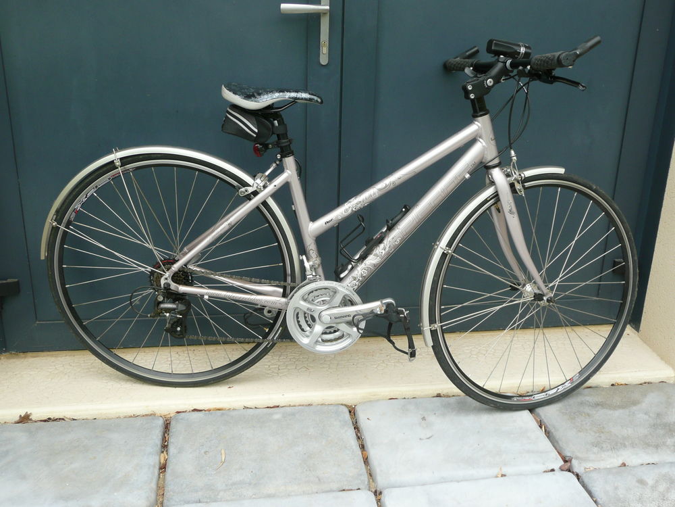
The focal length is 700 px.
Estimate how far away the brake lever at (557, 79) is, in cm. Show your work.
Opposite edges: (522, 74), (586, 87)
Real size ≈ 15.4 cm
Size in the image = √((586 - 522)² + (87 - 74)²) = 65 px
Distance = focal length × real size / size in the image = 700 × 15.4 / 65 = 165.8 cm
